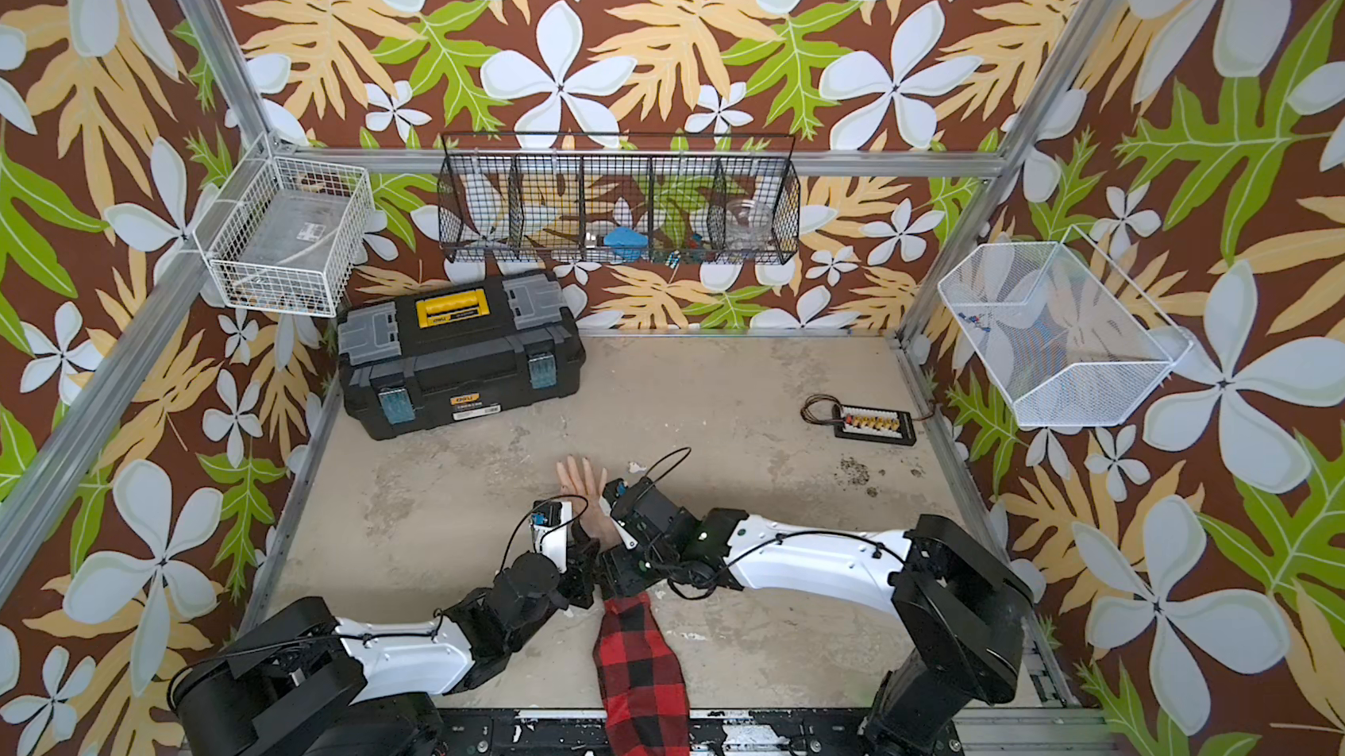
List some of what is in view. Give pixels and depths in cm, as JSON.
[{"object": "blue item in black basket", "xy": [628, 244], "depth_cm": 95.8}, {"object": "black power strip with cable", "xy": [875, 425], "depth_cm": 107.0}, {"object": "black wire basket", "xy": [557, 198], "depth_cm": 99.5}]
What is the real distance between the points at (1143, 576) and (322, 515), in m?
1.161
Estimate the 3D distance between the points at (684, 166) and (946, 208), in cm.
49.7
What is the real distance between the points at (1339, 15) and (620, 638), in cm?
96.8
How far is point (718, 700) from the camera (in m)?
0.801
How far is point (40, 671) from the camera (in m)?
0.560
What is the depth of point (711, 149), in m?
0.952
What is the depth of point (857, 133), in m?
0.930
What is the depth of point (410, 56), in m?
0.837
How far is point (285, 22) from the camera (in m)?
0.811
